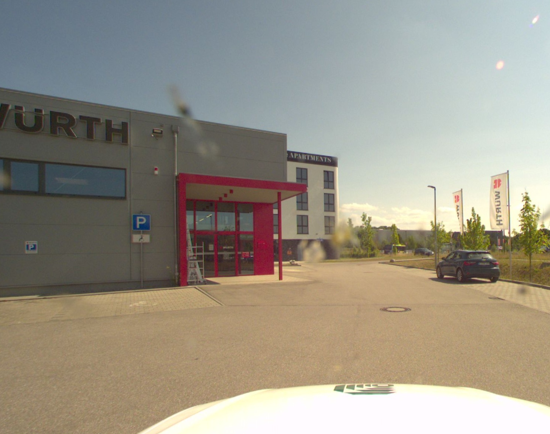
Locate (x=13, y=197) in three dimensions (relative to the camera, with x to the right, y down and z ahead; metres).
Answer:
(-8.22, -0.55, 14.42)

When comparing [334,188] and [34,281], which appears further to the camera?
[334,188]

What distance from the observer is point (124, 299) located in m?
12.4

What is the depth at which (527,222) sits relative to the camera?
19.1 m

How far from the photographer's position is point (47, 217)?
14.6 meters

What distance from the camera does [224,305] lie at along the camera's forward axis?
401 inches

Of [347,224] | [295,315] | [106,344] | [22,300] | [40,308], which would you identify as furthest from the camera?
[347,224]

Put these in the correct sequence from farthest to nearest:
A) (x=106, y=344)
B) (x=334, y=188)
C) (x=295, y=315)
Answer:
(x=334, y=188), (x=295, y=315), (x=106, y=344)

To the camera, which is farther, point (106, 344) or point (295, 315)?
point (295, 315)

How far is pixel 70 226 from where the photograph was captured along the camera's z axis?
583 inches

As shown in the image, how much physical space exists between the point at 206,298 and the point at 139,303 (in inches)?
67.7

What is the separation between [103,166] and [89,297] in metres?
4.75

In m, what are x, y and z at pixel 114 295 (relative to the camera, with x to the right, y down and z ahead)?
(-5.09, 2.64, 13.55)

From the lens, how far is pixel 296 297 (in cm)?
1110

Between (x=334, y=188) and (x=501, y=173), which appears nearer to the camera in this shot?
(x=501, y=173)

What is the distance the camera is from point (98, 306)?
11027 mm

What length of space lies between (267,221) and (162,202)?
267 inches

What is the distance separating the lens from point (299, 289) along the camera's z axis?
13256 millimetres

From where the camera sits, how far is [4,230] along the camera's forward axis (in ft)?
46.7

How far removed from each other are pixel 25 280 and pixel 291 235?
36544mm

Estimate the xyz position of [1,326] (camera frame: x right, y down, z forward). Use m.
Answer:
(-5.25, 2.21, 8.63)

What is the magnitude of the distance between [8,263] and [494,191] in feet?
84.8

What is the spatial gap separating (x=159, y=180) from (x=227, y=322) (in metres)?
9.39
